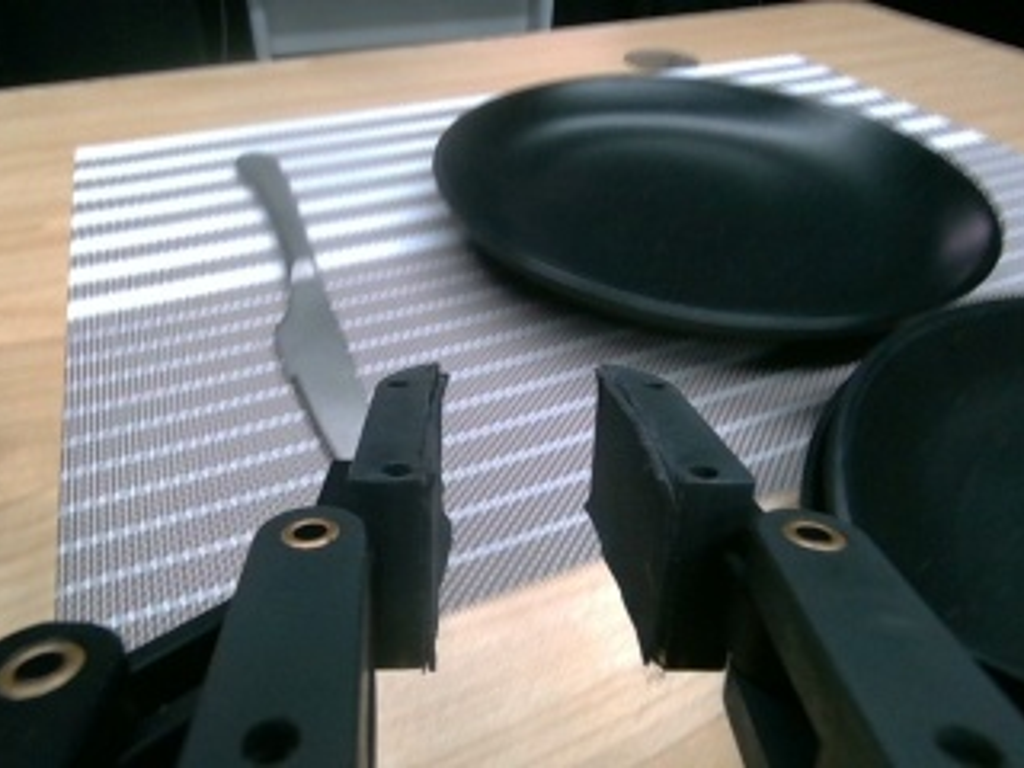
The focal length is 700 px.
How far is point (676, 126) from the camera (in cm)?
34.2
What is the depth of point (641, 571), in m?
0.081
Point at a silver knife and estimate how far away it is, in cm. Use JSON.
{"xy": [312, 344], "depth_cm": 22.9}
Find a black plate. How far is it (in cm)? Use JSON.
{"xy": [712, 206], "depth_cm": 29.2}
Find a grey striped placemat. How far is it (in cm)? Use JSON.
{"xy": [193, 456], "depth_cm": 19.5}
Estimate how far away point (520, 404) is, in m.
0.212
